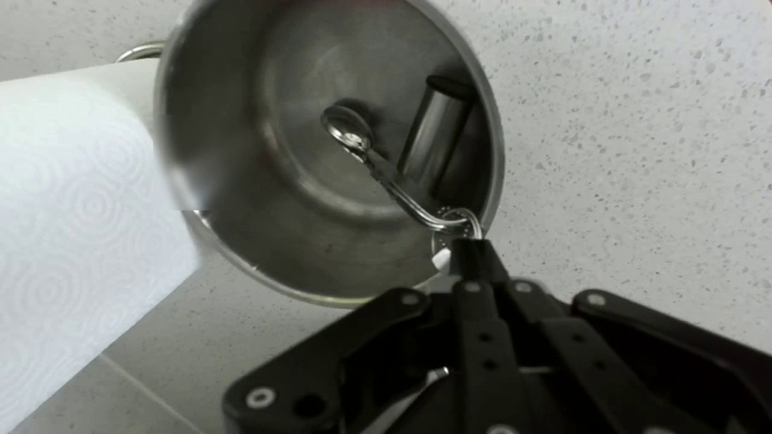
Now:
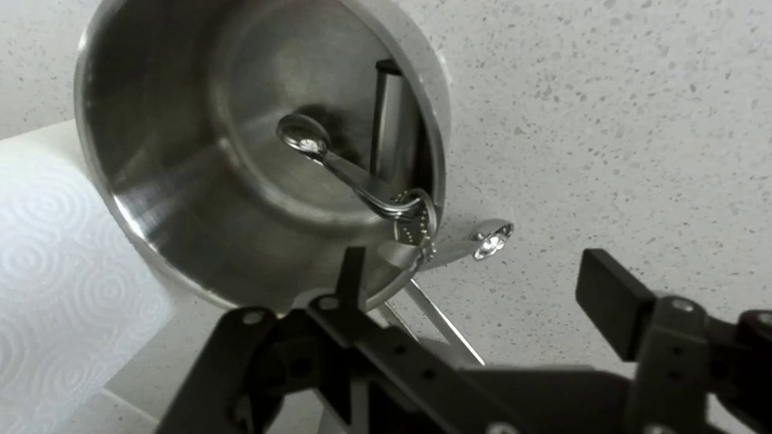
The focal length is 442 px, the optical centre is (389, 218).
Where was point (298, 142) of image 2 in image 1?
[342, 135]
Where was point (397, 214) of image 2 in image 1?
[438, 227]
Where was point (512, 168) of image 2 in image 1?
[526, 196]
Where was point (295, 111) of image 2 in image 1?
[339, 102]
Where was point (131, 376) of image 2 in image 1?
hidden
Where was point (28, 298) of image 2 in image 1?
[92, 242]
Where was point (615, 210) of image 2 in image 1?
[603, 250]
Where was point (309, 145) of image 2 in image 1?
[353, 140]
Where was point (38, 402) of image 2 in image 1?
[84, 339]
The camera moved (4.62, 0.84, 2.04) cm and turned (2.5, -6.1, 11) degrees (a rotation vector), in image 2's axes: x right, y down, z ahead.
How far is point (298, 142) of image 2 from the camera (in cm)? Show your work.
In image 1: (342, 135)
Lens distortion: small
Corrected for the turn = (342, 135) rotated by (-2.5, 6.1, -11) degrees = (376, 161)
Disparity in x = 376 − 298 = 78 px
Pixels from centre = 376 − 389 = -13 px
Depth = (focal length × move right − pixels from centre × move ahead) / disparity = (442 × 4.62 − (-13) × 2.04) / 78 = (2042.04 − (-26.52)) / 78 = 2068.56 / 78 = 26.5 cm
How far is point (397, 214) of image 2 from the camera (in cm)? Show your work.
In image 1: (438, 227)
Lens distortion: small
Corrected for the turn = (438, 227) rotated by (-2.5, 6.1, -11) degrees = (489, 232)
Disparity in x = 489 − 397 = 92 px
Pixels from centre = 489 − 389 = 100 px
Depth = (focal length × move right − pixels from centre × move ahead) / disparity = (442 × 4.62 − 100 × 2.04) / 92 = (2042.04 − 204) / 92 = 1838.04 / 92 = 20.0 cm
